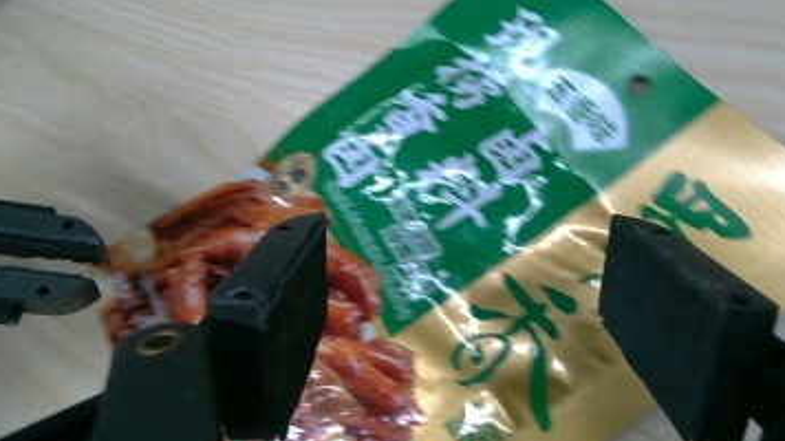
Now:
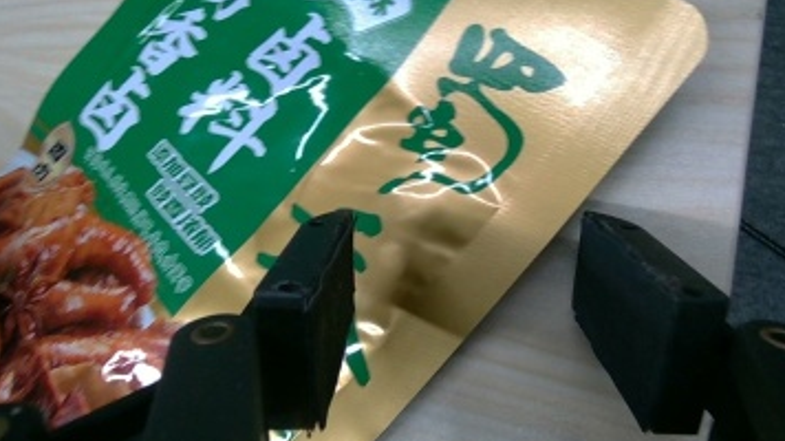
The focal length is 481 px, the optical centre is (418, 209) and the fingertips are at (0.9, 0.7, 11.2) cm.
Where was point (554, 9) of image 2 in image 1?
[751, 180]
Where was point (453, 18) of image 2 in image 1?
[661, 162]
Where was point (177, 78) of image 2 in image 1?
[416, 145]
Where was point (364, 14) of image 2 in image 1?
[584, 137]
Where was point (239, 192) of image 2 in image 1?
[459, 252]
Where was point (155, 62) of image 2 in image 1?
[397, 127]
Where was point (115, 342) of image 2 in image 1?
[337, 346]
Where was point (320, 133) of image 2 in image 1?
[534, 222]
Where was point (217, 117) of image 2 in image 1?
[448, 186]
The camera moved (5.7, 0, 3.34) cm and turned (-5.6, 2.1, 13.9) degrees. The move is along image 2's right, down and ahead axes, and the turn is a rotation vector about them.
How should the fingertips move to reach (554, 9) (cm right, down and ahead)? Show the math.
Match in image 1: (751, 180)
Lens distortion: small
Without the rotation = (751, 180) rotated by (5.6, -2.1, -13.9) degrees = (709, 57)
Shift in x = 709 - 554 = 155 px
Pixels from centre = 709 - 418 = 291 px
Depth = (focal length * move right - pixels from centre * move ahead) / shift = (481 * 5.7 - 291 * 3.34) / 155 = (2741.7 - 971.94) / 155 = 1769.76 / 155 = 11.4 cm
Right of the camera = (x - centre x) * depth / focal length = (554 - 418) * 11.4 / 481 = 3.2 cm
Down from the camera = (y - centre y) * depth / focal length = (9 - 209) * 11.4 / 481 = -4.7 cm
From the fingertips = (right, down, depth) - fingertips = (3.2, -4.7, 11.4) - (0.9, 0.7, 11.2) = (2.3, -5.4, 0.2) cm
Between the fingers? no
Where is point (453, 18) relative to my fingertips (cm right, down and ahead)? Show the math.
Match in image 1: (661, 162)
Lens distortion: small
Without the rotation = (661, 162) rotated by (5.6, -2.1, -13.9) degrees = (620, 60)
Shift in x = 620 - 453 = 167 px
Pixels from centre = 620 - 418 = 202 px
Depth = (focal length * move right - pixels from centre * move ahead) / shift = (481 * 5.7 - 202 * 3.34) / 167 = (2741.7 - 674.68) / 167 = 2067.02 / 167 = 12.4 cm
Right of the camera = (x - centre x) * depth / focal length = (453 - 418) * 12.4 / 481 = 0.9 cm
Down from the camera = (y - centre y) * depth / focal length = (18 - 209) * 12.4 / 481 = -4.9 cm
From the fingertips = (right, down, depth) - fingertips = (0.9, -4.9, 12.4) - (0.9, 0.7, 11.2) = (0.0, -5.6, 1.2) cm
Between the fingers? no
